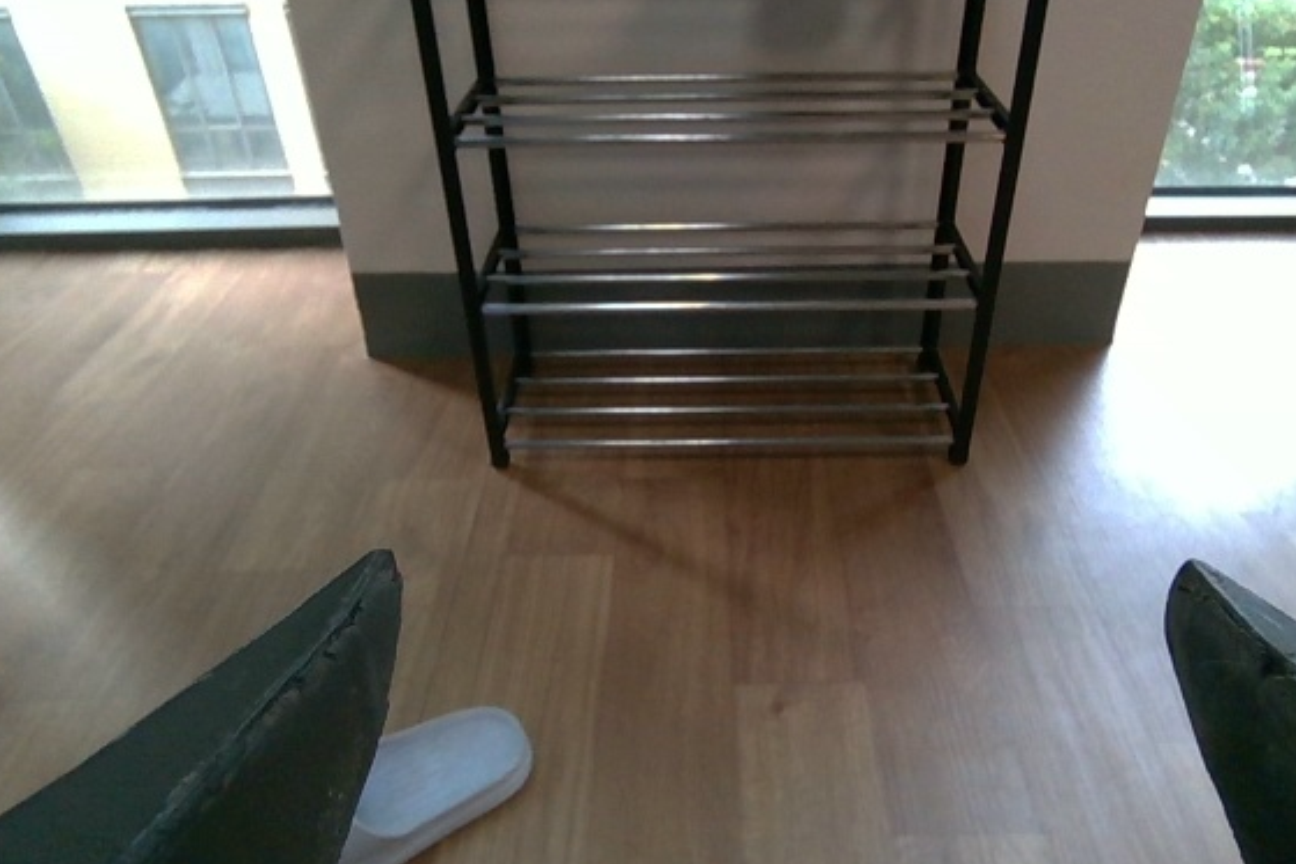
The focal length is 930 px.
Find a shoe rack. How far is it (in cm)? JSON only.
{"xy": [654, 383], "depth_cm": 106.3}
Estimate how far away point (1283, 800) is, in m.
0.080
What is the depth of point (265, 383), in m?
1.101
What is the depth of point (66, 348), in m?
1.169
